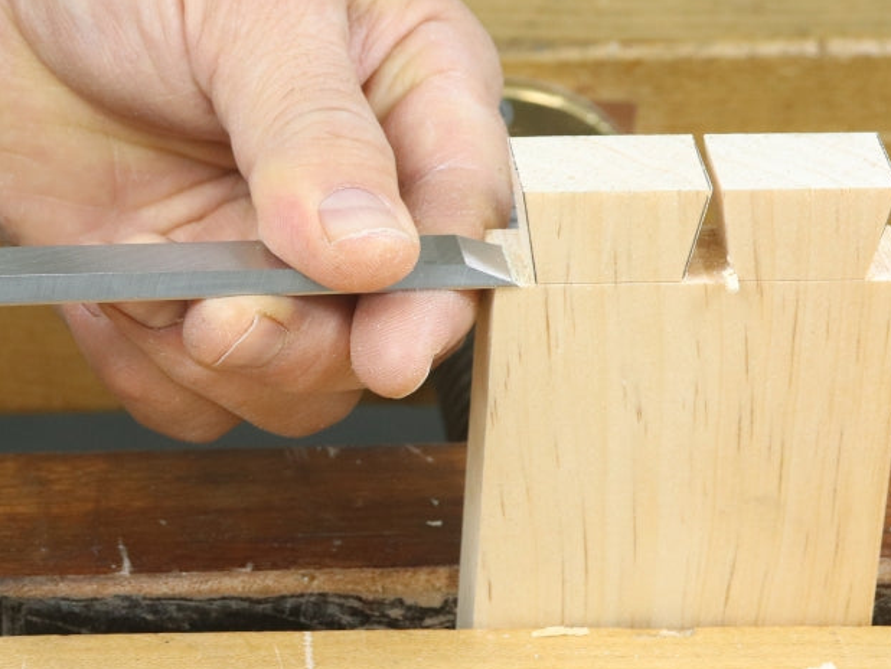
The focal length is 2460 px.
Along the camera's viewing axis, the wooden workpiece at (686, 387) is 0.448 m out.
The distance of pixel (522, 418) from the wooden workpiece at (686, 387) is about 0.030 m.
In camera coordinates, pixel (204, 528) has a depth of 0.495 m.
